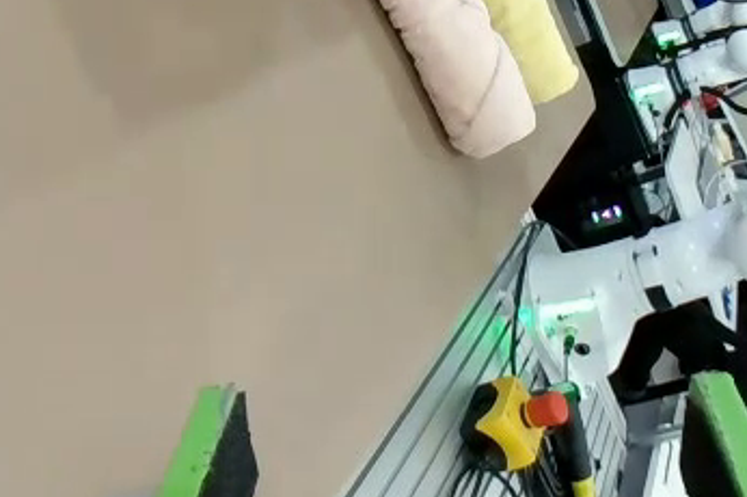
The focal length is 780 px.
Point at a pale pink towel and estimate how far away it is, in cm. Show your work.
Location: (469, 72)
Opposite edges: (408, 51), (487, 11)
Apparent span = sqrt((487 - 408)**2 + (51 - 11)**2) = 89 px
Physical span ~ 7.3 cm
Distance = focal length * physical span / apparent span = 780 * 7.3 / 89 = 64.0 cm
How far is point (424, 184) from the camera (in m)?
0.613
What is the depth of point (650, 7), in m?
2.722
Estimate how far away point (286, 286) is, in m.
0.431
